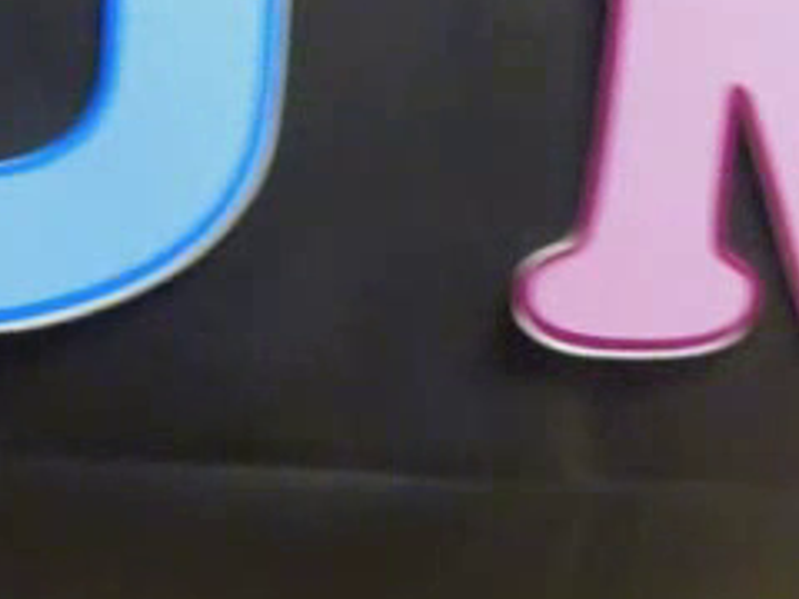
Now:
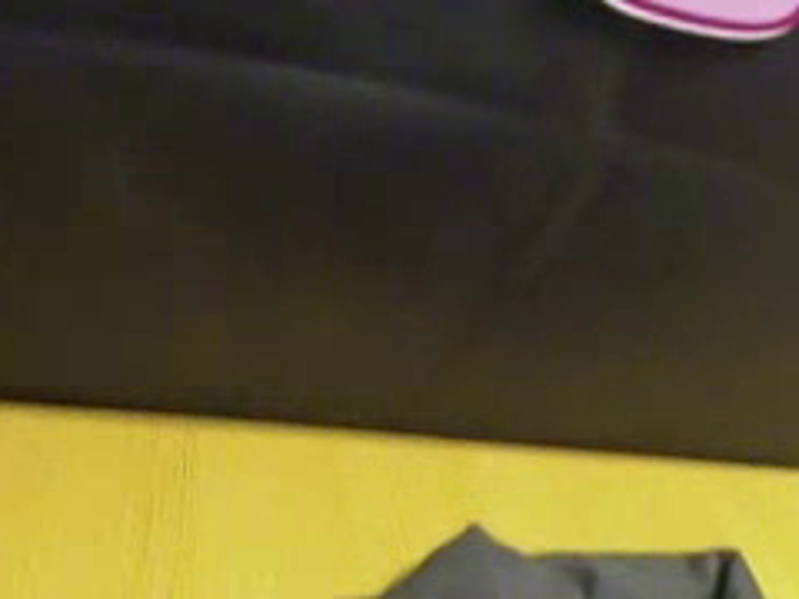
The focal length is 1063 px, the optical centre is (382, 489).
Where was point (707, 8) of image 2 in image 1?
[655, 330]
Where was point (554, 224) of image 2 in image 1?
[557, 567]
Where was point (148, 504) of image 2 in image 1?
out of view
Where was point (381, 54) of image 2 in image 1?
[345, 431]
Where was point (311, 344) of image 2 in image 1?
out of view
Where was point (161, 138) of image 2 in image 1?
[151, 537]
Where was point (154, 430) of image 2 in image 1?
out of view
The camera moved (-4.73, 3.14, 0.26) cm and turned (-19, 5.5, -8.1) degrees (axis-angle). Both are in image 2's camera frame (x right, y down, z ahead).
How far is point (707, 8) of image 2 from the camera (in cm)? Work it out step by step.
Same point in image 1: (655, 330)
Lens distortion: too large to triangulate
Depth by eye ≈ 43.9 cm
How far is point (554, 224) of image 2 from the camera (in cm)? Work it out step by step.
Same point in image 1: (557, 567)
Lens distortion: too large to triangulate
Depth by eye ≈ 54.8 cm
